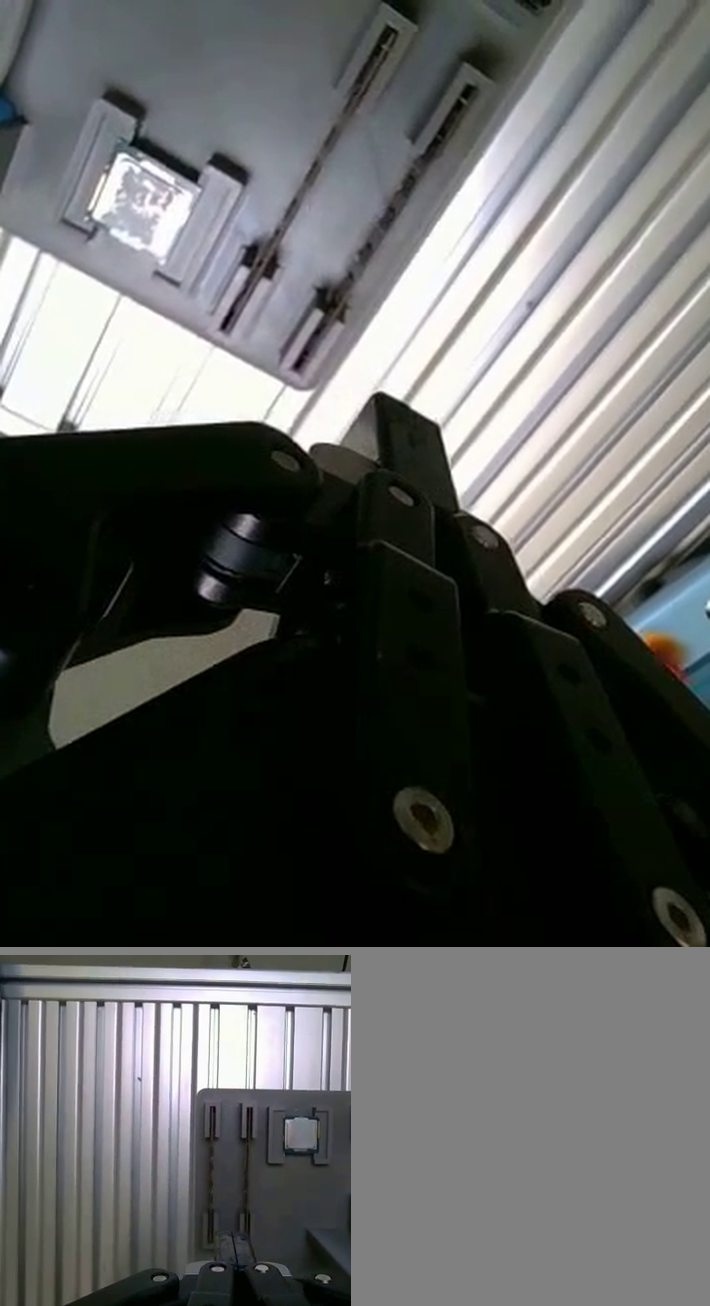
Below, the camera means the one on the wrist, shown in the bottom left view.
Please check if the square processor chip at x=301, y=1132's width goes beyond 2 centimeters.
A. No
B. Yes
B
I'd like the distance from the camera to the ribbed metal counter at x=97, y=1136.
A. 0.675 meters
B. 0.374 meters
B
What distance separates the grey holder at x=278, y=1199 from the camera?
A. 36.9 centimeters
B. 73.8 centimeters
A
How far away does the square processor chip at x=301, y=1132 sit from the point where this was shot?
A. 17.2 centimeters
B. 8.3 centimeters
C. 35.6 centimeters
C
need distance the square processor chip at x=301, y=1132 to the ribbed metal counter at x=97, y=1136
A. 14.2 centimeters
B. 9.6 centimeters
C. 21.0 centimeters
C
